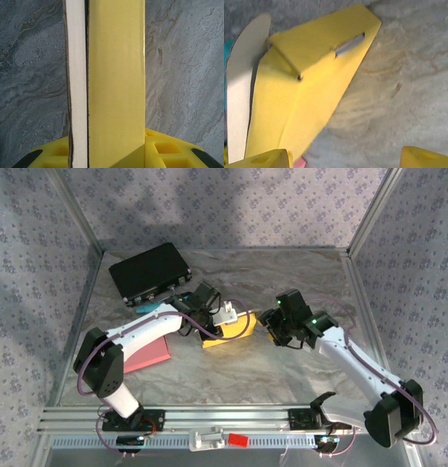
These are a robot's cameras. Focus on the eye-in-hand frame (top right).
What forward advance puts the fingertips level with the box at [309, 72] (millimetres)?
53 millimetres
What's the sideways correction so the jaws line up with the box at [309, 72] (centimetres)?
2.2 centimetres left
